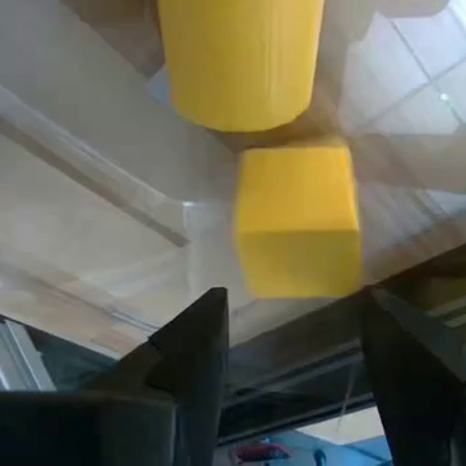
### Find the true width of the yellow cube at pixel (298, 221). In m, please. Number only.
0.030

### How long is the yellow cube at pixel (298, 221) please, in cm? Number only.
4.3

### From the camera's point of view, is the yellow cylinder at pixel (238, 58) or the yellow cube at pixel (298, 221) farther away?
yellow cube

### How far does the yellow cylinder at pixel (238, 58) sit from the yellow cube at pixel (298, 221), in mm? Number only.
40

